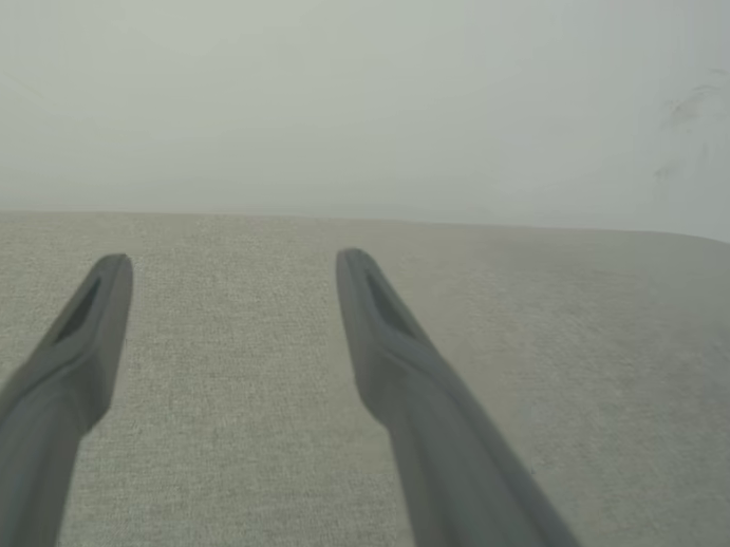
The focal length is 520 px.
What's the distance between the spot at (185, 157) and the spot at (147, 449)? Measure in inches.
16.7 inches.
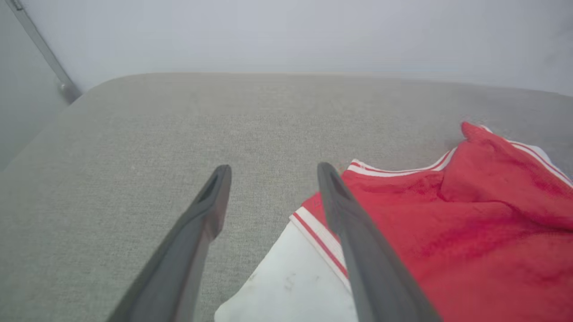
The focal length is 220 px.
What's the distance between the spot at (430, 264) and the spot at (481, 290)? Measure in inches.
1.4 inches.
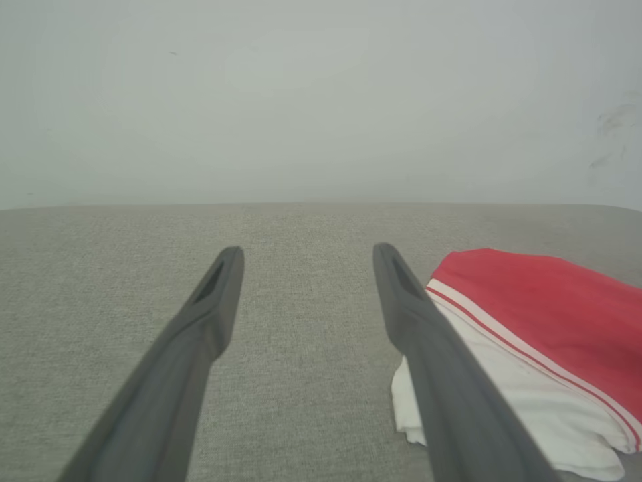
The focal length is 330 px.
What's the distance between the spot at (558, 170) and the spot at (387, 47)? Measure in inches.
18.0 inches.
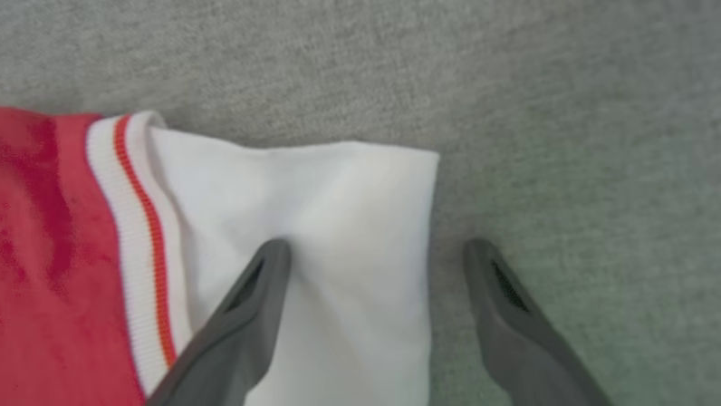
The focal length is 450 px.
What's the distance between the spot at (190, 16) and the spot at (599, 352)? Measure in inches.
4.4 inches.
